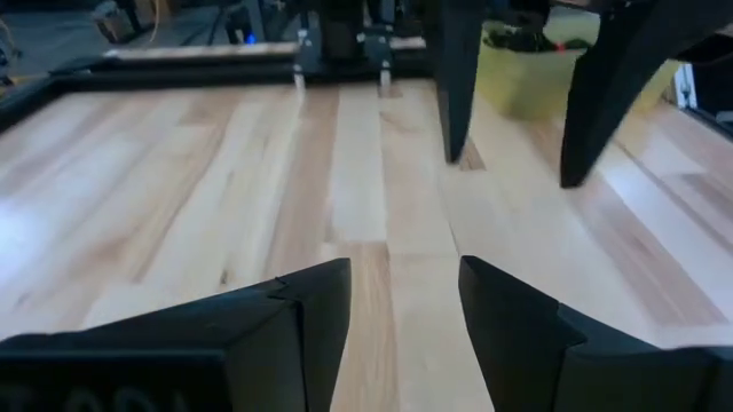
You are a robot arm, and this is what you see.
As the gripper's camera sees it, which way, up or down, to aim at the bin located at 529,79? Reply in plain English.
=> Up, as the camera sees it.
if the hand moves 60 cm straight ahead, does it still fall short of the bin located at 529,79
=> No
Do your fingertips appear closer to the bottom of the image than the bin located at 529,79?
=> Yes.
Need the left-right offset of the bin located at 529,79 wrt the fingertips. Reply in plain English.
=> It's 14.0 cm right.
